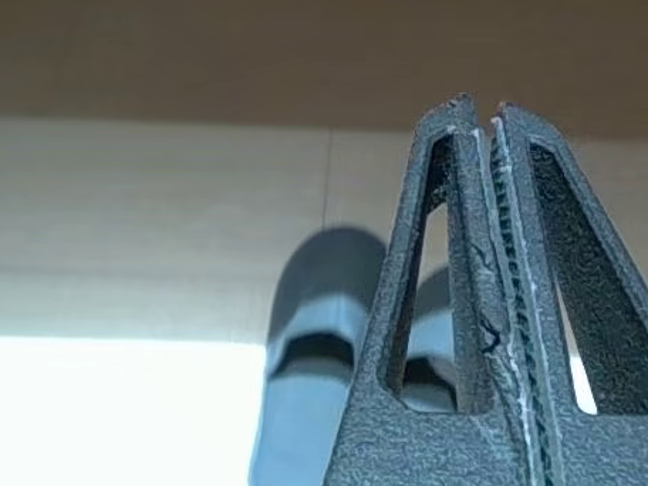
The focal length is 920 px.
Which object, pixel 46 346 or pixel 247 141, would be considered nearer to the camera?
pixel 46 346

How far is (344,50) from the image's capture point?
1.049 meters

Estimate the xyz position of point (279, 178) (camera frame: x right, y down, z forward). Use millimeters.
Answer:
(-43, -68, 944)

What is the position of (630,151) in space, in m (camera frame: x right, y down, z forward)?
(0.327, -0.098, 0.947)

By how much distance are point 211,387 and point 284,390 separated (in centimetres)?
6.7

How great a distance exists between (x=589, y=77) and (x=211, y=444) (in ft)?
1.889

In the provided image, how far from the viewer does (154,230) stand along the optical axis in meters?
0.911

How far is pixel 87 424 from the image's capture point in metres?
0.801

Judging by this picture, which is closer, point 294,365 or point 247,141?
point 294,365

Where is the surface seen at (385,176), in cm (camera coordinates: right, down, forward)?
(6.5, -6.9, 93.8)

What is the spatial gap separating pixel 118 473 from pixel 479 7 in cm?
66.6

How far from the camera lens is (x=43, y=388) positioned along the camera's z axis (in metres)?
0.820

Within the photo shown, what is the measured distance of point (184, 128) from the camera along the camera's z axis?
0.986 meters

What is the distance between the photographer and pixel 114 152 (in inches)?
38.22

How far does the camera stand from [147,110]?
100.4cm

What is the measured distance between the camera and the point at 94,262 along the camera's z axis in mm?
894

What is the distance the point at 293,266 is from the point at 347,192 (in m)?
0.121

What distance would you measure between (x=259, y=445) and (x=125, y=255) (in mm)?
240

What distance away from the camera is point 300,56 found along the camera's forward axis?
1.045m

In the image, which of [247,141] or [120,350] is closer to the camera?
[120,350]

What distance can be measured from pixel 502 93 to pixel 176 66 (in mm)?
366
